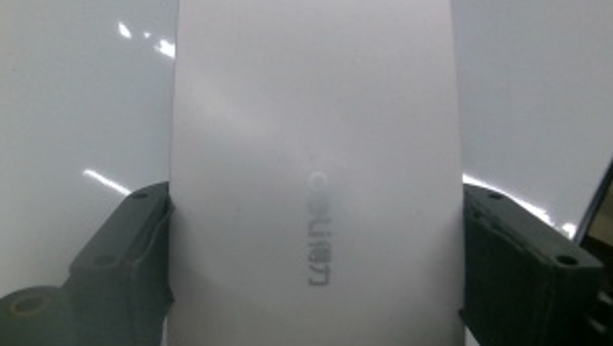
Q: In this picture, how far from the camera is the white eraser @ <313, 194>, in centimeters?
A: 8.9
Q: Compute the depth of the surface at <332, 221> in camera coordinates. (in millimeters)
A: 89
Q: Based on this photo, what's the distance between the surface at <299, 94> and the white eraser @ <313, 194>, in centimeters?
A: 2.1
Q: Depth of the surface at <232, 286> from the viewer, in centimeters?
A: 8.7
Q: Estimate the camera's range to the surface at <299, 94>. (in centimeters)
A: 9.3
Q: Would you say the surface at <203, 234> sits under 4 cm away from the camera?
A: No.
